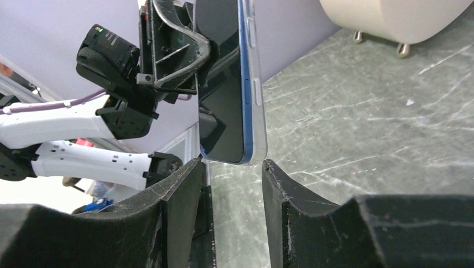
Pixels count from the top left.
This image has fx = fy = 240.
How close are the fingertips to the blue phone at (226, 93), distance-wise?
Answer: It's 0.062 m.
